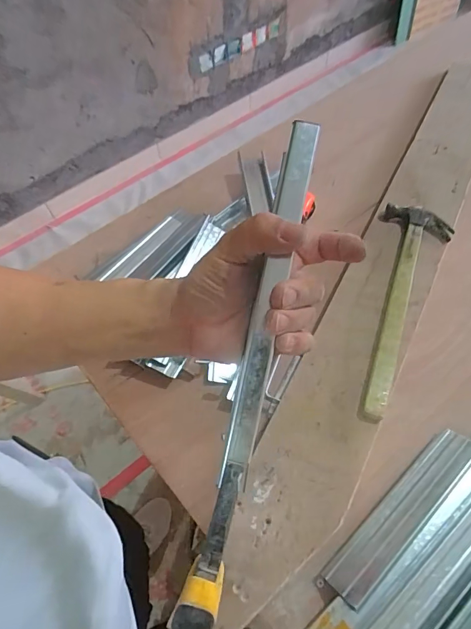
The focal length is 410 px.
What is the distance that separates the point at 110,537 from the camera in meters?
0.347

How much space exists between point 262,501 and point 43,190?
5.439ft

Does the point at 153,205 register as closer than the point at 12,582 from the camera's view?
No

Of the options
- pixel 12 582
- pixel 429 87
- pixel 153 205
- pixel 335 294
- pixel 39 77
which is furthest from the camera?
pixel 39 77

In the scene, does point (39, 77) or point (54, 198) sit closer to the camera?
point (39, 77)

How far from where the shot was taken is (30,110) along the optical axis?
1.484m

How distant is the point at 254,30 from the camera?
1.994m

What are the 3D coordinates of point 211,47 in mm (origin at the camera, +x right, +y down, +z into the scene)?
(-108, -1196, 1925)

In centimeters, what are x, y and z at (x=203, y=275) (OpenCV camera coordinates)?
(-2.1, -2.6, 27.7)

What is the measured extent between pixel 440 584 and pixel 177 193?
70.7 centimetres

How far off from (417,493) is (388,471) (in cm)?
3.9

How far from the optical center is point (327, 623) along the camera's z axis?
404mm

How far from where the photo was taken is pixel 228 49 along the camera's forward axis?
1.984 metres

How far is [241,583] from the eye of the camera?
420 millimetres

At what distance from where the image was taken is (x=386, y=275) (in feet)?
2.062

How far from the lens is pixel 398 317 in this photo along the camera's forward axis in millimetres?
579

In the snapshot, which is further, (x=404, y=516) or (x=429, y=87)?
(x=429, y=87)

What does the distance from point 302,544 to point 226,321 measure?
0.300 meters

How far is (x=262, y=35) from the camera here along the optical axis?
2046 mm

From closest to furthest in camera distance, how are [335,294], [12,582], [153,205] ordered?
[12,582] → [335,294] → [153,205]

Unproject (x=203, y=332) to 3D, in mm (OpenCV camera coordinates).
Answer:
(-23, 13, 294)

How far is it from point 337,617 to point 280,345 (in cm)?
34.0

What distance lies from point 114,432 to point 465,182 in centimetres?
115.7
